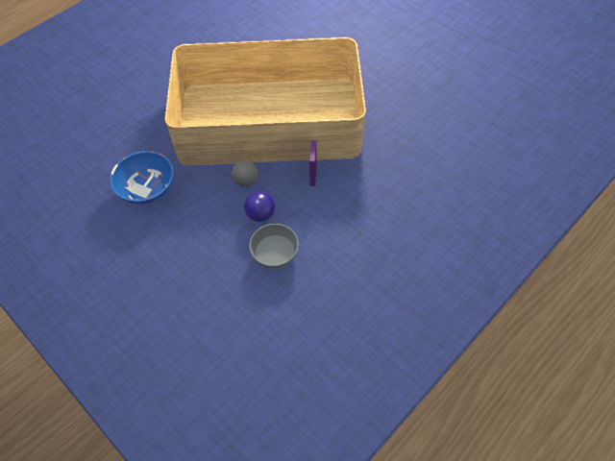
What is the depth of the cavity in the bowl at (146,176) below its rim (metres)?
0.029 meters.

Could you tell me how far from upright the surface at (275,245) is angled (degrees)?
90 degrees.

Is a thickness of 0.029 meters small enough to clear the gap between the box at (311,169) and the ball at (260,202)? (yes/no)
Yes.

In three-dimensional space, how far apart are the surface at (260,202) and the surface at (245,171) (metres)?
0.058 meters.

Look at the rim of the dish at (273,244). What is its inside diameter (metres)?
0.058 meters.

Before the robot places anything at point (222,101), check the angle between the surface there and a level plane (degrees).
0 degrees.

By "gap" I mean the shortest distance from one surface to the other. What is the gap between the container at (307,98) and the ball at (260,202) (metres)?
0.070 meters.

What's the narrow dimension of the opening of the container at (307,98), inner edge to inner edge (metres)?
0.156 meters.

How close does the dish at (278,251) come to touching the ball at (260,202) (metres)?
0.014 meters.

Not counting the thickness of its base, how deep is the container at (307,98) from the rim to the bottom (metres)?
0.078 meters.

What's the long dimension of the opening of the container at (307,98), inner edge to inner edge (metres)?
0.260 meters.

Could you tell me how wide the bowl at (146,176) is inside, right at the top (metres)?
0.078 meters.

